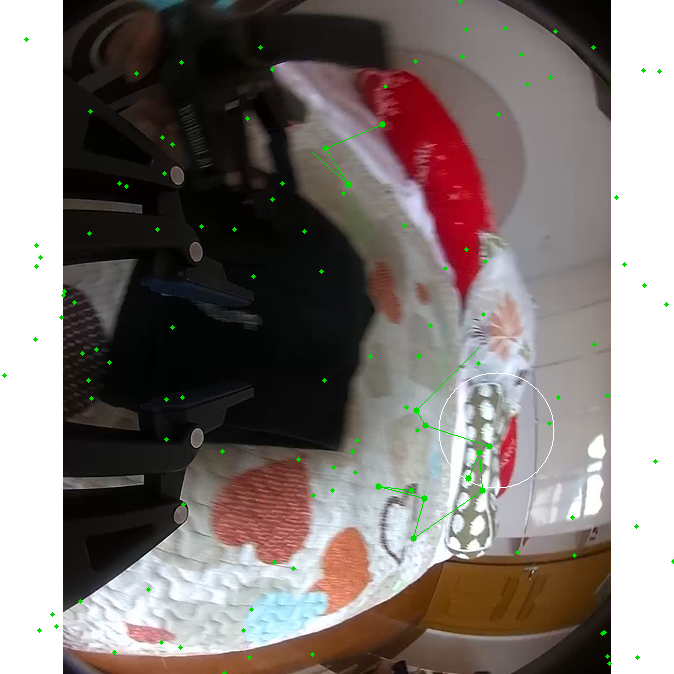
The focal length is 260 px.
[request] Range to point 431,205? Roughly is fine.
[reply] Around 25 inches.
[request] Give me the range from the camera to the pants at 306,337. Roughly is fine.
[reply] Roughly 7 inches from the viewpoint.
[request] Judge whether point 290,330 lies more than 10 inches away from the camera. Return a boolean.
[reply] False
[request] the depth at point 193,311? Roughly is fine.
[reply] 5 inches.
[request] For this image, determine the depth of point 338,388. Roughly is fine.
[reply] 7 inches.
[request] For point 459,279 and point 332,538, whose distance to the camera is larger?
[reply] Point 459,279, I'd say.
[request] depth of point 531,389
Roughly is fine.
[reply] Roughly 57 inches from the viewpoint.
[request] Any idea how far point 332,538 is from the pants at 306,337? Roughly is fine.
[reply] It comes to 7 inches.
